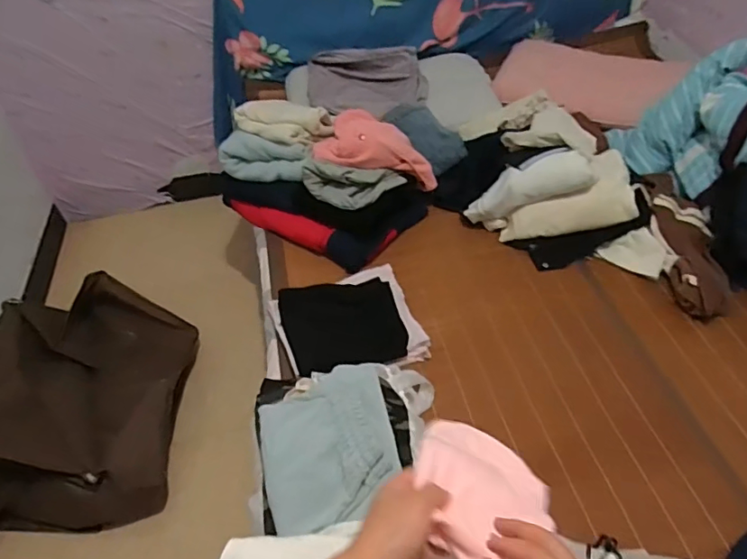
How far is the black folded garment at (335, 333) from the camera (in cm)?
112.2
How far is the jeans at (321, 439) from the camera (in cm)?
79.6
